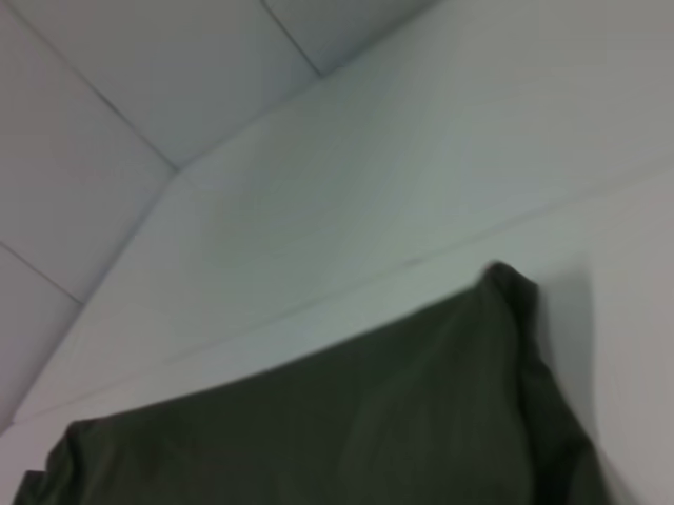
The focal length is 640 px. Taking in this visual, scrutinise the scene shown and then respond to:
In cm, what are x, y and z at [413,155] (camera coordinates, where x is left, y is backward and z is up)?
(-7.2, -64.5, 10.3)

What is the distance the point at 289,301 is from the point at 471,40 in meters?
0.395

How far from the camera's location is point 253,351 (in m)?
0.579

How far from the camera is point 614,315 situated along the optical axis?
0.340 m

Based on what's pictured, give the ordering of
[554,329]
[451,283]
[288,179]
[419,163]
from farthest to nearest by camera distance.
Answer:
[288,179] → [419,163] → [451,283] → [554,329]

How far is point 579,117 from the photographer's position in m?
0.495

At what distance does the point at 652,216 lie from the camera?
1.216 feet

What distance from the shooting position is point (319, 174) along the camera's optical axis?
78.5cm

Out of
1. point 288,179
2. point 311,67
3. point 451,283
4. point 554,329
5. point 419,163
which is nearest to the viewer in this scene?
point 554,329

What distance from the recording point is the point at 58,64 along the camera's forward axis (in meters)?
1.122

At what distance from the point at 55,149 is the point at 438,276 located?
2.830 ft

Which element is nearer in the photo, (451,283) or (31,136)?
(451,283)

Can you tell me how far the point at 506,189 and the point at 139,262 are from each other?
71.3 centimetres

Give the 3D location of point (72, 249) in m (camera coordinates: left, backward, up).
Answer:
(0.456, -1.086, 0.011)

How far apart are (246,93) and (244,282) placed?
0.499 metres

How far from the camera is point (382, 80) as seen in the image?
879 mm

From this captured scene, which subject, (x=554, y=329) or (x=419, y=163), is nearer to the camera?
(x=554, y=329)

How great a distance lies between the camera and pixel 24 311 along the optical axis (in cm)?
100.8

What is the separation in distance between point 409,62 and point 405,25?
5.72 inches

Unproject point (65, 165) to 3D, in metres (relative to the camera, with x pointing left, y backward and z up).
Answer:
(0.474, -1.104, 0.156)

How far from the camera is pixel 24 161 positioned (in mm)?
1054

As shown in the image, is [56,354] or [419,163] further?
[56,354]

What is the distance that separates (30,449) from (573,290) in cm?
69.8
